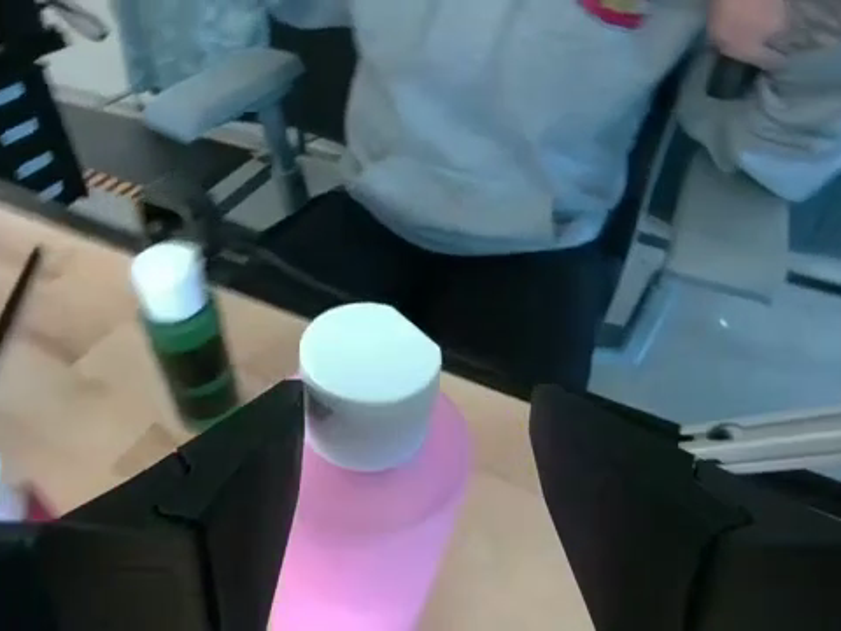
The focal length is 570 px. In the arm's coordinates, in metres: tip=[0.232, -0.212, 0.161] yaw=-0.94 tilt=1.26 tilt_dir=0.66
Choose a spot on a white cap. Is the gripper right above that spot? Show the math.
White cap: at (370, 365)
Going straight down, the gripper lands at: (425, 419)
Error right in the image ≈ -0.010 m
Error up in the image ≈ 0.008 m
Image right, in the arm's axes = (cos(yaw), sin(yaw)) = (cos(-0.94), sin(-0.94)) = (0.590, -0.808)
Image up, in the arm's axes = (-sin(yaw), cos(yaw)) = (0.808, 0.590)
Move = error right · image right + error up · image up = -0.010 · (0.590, -0.808) + 0.008 · (0.808, 0.590) = (0.001, 0.013) m
New position = tip + move = (0.232, -0.212) + (0.001, 0.013) = (0.233, -0.199) m
Length of the move = √(0.001² + 0.013²) = 0.013 m
Lined up (within 0.02 m)? 0.013 < 0.02, so yes
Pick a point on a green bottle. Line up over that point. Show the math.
Green bottle: at (188, 333)
Going straight down, the gripper lands at: (425, 419)
Error right in the image ≈ -0.095 m
Error up in the image ≈ 0.113 m
Image right, in the arm's axes = (cos(yaw), sin(yaw)) = (cos(-0.94), sin(-0.94)) = (0.590, -0.808)
Image up, in the arm's axes = (-sin(yaw), cos(yaw)) = (0.808, 0.590)
Move = error right · image right + error up · image up = -0.095 · (0.590, -0.808) + 0.113 · (0.808, 0.590) = (0.035, 0.143) m
New position = tip + move = (0.232, -0.212) + (0.035, 0.143) = (0.267, -0.069) m
Length of the move = √(0.035² + 0.143²) = 0.147 m
Lined up before moving (within 0.02 m)? 0.147 ≥ 0.02, so no
